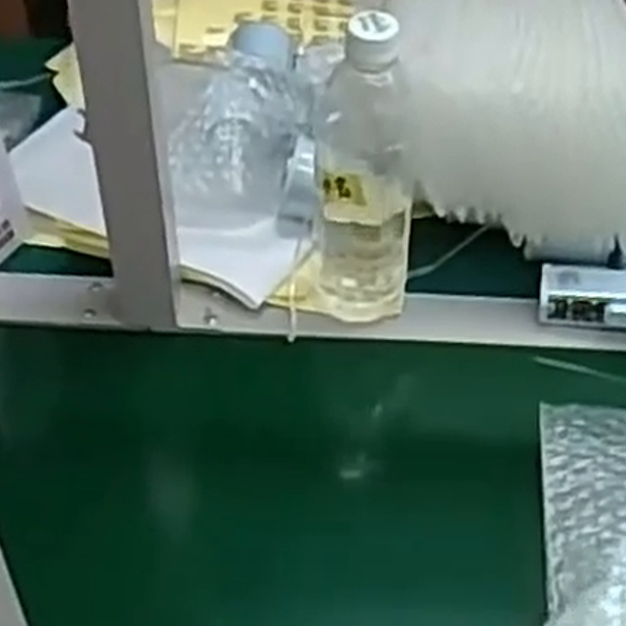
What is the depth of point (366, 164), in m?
0.689
